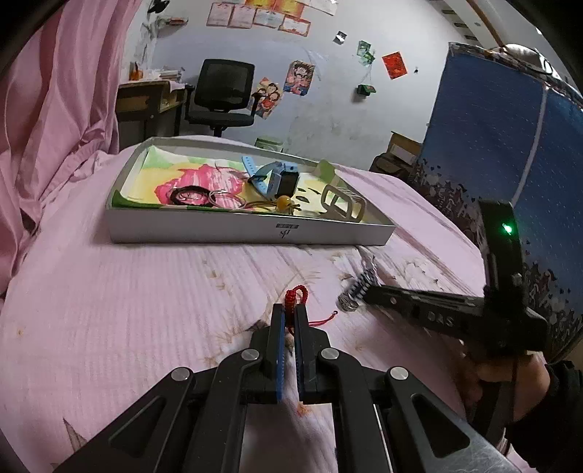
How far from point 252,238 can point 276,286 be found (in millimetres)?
59

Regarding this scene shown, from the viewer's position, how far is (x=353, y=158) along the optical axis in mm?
2426

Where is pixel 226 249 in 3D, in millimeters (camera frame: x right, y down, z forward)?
(-52, -4, 186)

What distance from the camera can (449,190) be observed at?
40.70 inches

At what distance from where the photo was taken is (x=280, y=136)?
2021mm

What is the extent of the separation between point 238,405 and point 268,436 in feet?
0.147

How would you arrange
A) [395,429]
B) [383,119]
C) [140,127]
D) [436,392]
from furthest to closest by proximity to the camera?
[383,119]
[140,127]
[436,392]
[395,429]

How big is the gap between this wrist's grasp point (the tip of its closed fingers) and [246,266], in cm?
5.9

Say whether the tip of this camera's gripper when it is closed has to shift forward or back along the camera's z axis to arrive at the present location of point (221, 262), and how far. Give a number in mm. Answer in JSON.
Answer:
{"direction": "forward", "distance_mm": 38}

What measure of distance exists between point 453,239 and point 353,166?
2344 mm

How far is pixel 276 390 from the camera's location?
0.206ft

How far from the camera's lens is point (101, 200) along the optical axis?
0.184 meters

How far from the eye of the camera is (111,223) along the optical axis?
0.135 m

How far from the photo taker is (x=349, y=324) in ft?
0.527

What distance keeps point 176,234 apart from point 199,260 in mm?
31

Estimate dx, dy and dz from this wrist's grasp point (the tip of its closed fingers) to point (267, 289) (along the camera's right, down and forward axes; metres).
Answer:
(-0.014, -0.009, 0.028)

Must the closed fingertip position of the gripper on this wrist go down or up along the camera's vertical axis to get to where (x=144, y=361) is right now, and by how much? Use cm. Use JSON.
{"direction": "down", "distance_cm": 1.9}

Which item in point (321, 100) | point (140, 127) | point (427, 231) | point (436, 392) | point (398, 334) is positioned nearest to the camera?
point (436, 392)

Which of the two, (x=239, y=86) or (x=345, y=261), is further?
(x=239, y=86)

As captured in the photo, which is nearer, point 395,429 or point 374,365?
point 395,429

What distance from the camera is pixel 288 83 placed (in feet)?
5.466

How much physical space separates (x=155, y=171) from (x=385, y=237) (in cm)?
33.4

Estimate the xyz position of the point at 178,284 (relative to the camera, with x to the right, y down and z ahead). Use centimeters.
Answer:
(-7.2, 2.0, 13.5)

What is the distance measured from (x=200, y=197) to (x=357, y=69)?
2.497m

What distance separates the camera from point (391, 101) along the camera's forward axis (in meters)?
2.001

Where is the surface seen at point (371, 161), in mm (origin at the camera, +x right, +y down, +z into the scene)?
(1057, -1168, 2512)

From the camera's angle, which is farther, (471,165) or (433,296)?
(471,165)
